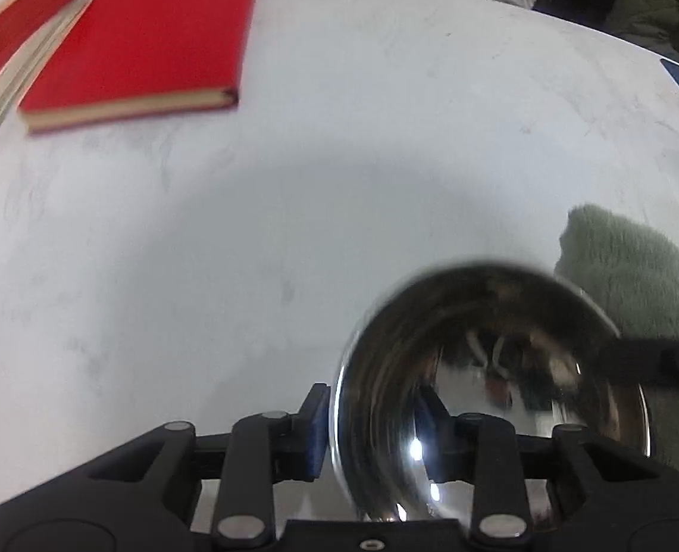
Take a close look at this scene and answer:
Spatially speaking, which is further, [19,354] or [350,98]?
[350,98]

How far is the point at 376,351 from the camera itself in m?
0.137

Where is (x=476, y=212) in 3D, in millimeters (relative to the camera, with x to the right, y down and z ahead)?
(84, -40, 264)

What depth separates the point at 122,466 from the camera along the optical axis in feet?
0.246

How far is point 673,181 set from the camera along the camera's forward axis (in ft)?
1.013

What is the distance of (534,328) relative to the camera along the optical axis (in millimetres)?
149

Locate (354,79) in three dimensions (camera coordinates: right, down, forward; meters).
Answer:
(0.010, -0.152, 0.320)

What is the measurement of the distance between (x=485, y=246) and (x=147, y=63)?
0.904ft

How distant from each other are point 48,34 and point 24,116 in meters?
0.131

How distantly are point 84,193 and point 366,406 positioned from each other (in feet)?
0.758

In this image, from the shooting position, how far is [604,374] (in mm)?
141

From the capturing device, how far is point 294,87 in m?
0.309

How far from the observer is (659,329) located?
14.6 centimetres

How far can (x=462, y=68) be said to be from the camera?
34.4 cm

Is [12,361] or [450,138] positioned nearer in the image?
[12,361]

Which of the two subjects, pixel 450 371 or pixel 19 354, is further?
pixel 19 354

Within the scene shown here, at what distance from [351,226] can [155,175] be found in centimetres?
13.0
